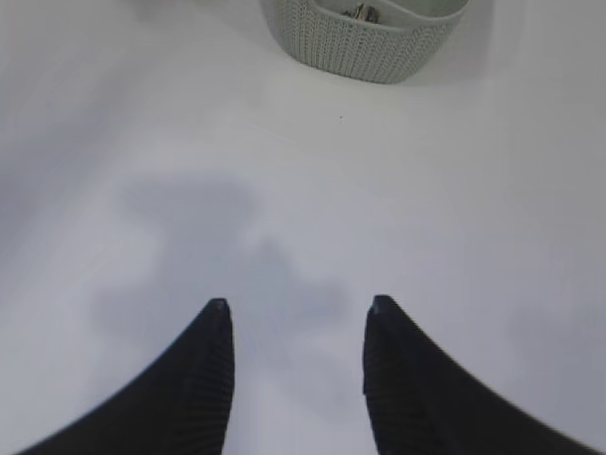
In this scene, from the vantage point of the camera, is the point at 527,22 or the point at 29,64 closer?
the point at 29,64

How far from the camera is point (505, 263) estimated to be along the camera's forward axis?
0.368 m

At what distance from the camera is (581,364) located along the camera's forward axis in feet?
1.135

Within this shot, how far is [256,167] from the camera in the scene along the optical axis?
380mm

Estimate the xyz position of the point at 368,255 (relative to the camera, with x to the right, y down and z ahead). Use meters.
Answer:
(0.048, 0.021, 0.362)

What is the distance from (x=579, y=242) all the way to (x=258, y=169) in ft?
0.832

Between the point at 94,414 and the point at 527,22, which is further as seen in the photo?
the point at 527,22

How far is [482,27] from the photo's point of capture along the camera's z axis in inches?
17.79

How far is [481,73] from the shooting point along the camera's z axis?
1.419 ft

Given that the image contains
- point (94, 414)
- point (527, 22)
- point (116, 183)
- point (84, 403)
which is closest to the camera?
point (94, 414)

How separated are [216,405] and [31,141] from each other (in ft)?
1.140

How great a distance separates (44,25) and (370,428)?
41.0 centimetres

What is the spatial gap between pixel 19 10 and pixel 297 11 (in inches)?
9.83

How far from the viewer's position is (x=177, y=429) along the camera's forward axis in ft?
0.228

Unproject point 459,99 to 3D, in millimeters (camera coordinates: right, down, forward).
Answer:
(135, -110, 420)

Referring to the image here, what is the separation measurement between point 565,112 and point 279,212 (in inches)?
10.48

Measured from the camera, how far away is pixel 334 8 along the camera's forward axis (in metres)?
0.349

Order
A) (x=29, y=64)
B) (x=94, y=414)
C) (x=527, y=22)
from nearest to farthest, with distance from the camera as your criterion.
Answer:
(x=94, y=414), (x=29, y=64), (x=527, y=22)

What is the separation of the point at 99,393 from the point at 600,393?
0.332m

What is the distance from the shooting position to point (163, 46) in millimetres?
414

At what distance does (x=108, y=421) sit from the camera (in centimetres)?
7.0

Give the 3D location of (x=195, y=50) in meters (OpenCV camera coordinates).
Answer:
(-0.093, -0.153, 0.415)

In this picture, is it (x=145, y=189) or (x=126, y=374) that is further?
(x=145, y=189)
